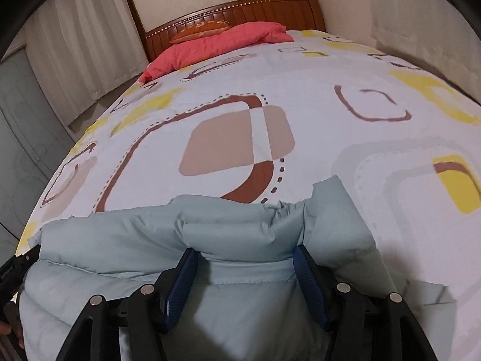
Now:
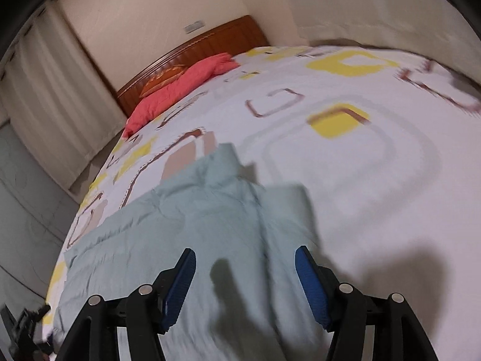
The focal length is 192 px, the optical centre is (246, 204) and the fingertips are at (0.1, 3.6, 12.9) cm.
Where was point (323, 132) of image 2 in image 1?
[454, 197]
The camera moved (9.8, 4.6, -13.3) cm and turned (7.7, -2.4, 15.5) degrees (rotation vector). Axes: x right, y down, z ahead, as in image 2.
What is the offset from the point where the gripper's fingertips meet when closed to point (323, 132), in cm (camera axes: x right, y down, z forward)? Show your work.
Same point in image 1: (454, 197)
Lens distortion: too large to triangulate
Depth by eye ≈ 23.3 cm
Right of the camera ≈ 10.5 cm
Down from the camera ≈ -9.7 cm
From the fingertips = (right, down, depth) − fingertips = (10.5, -9.7, 23.3) − (0.1, 3.6, 12.9) = (10.4, -13.3, 10.4) cm
If I closed now, would that point be between the fingertips? no
